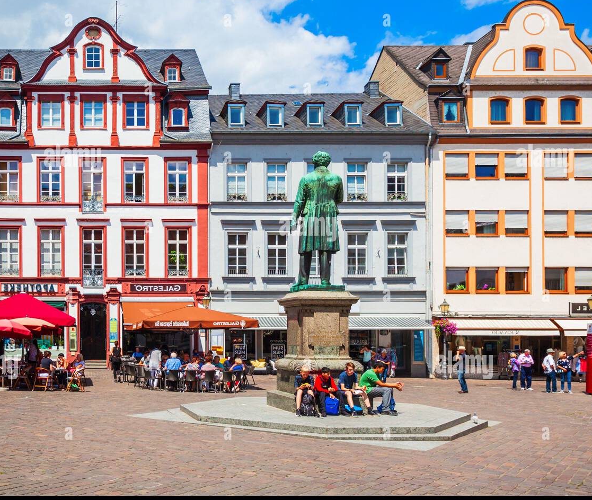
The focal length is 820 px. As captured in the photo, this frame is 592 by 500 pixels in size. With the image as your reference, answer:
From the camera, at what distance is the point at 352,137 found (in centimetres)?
3701

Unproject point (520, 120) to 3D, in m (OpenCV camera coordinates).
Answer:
(10.22, -5.91, 37.12)

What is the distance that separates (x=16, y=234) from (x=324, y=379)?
2468 centimetres

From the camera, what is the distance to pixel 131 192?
36.6 m

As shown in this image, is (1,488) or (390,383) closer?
(1,488)

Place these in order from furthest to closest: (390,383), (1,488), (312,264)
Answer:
(312,264)
(390,383)
(1,488)

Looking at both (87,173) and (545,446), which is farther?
(87,173)

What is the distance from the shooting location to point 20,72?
1525 inches

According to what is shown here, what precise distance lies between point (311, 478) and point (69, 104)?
30085 millimetres

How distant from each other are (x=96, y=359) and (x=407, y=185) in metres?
15.8

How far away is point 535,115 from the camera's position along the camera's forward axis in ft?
122

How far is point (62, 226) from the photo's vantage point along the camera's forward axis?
36251mm

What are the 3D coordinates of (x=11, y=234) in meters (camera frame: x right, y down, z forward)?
(-12.58, -0.67, 36.31)

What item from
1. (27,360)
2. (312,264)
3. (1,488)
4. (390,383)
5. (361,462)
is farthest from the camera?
(312,264)

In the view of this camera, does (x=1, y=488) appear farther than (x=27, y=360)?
No

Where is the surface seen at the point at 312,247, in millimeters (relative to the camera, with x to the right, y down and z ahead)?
(340, -49, 16903)

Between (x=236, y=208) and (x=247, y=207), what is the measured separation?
50 cm

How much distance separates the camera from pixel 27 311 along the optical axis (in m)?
24.1

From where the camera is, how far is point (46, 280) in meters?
35.9

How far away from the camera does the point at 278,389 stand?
17422 mm

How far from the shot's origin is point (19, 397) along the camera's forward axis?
21.3 metres

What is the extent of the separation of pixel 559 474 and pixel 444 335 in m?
24.9
